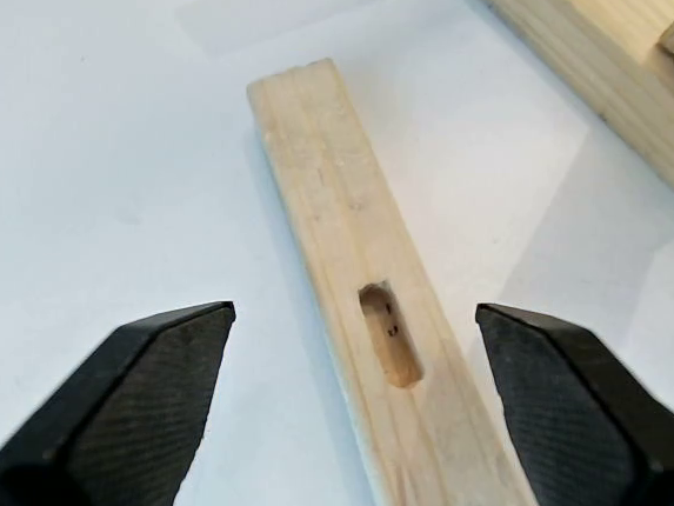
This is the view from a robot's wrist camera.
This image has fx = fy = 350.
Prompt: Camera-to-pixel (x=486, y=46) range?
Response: 185 mm

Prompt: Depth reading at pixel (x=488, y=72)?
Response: 178 mm

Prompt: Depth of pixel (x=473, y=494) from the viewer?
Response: 88 mm

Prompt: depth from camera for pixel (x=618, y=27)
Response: 150 mm

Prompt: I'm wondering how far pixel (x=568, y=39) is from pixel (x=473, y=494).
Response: 188 mm

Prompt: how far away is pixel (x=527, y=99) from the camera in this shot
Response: 171 mm

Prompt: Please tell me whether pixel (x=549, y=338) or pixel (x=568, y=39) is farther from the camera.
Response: pixel (x=568, y=39)

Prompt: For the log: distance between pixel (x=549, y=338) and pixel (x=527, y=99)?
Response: 146 mm

